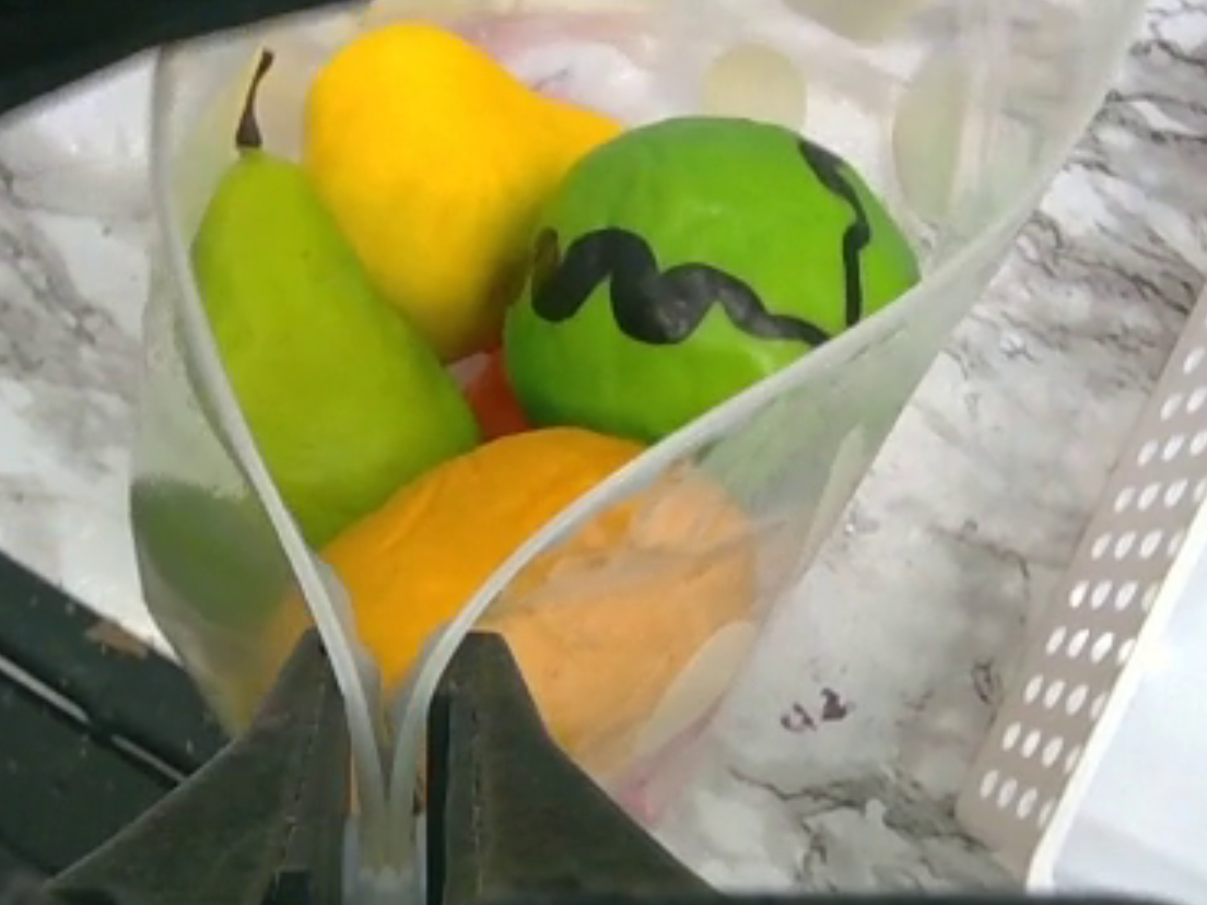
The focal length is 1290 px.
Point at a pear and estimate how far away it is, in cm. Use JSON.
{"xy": [349, 401], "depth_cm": 22.6}
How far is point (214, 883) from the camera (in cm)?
7.9
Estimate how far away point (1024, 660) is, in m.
0.38
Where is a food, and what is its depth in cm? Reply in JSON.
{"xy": [437, 155], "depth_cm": 25.6}
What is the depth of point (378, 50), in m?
0.26
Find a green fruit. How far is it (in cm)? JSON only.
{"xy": [706, 247], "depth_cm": 21.9}
